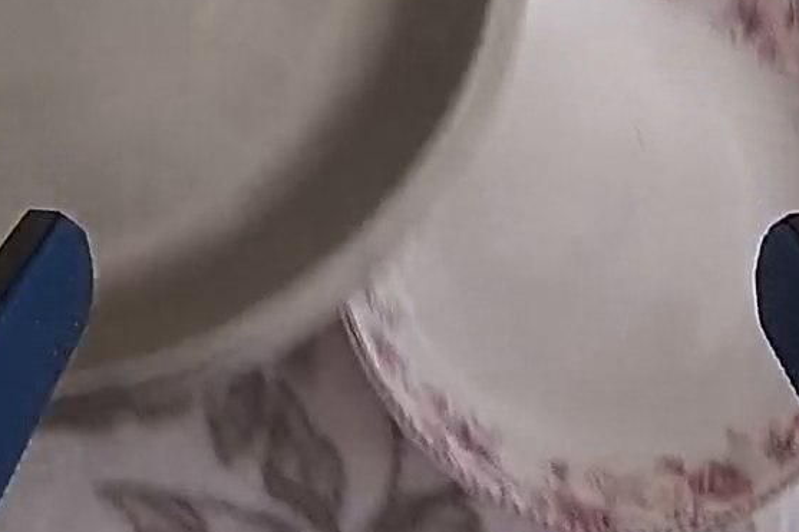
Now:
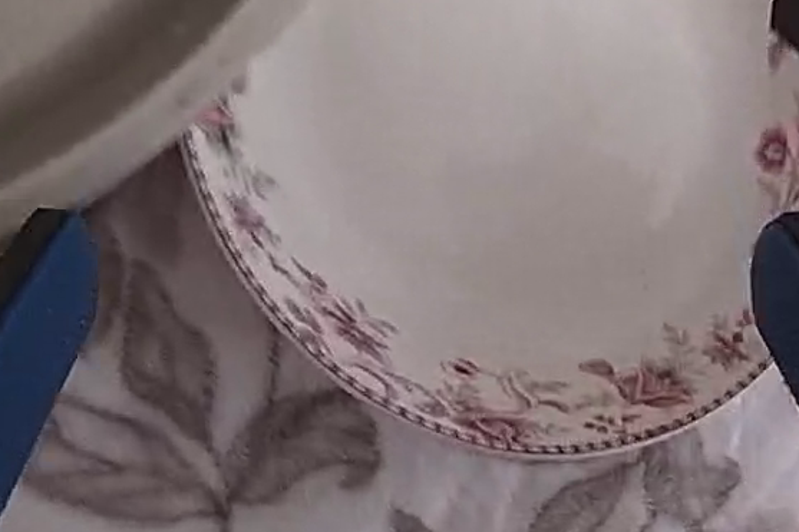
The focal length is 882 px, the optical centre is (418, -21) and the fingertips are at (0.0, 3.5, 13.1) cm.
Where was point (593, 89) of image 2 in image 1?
[667, 226]
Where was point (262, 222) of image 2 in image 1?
[394, 350]
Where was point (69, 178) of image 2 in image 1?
[250, 337]
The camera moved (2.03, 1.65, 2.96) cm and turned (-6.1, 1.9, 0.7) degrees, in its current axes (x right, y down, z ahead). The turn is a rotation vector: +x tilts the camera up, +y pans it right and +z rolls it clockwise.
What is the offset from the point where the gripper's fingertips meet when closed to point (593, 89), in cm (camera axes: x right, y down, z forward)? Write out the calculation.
In image 1: (667, 226)
Lens distortion: too large to triangulate
Estimated depth ≈ 21.9 cm
Right of the camera = (x − centre x) × depth / focal length = (593 − 418) × 21.9 / 882 = 4.3 cm
Down from the camera = (y − centre y) × depth / focal length = (89 − (-21)) × 21.9 / 882 = 2.7 cm
From the fingertips = (right, down, depth) − fingertips = (4.3, 2.7, 21.9) − (0.0, 3.5, 13.1) = (4.3, -0.8, 8.8) cm
Between the fingers? no
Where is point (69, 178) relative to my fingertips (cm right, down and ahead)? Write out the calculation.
In image 1: (250, 337)
Lens distortion: too large to triangulate
Estimated depth ≈ 11.7 cm
Right of the camera ≈ -5.0 cm
Down from the camera ≈ 2.8 cm
From the fingertips = (right, down, depth) − fingertips = (-5.0, 2.8, 11.7) − (0.0, 3.5, 13.1) = (-5.0, -0.7, -1.4) cm
Between the fingers? maybe
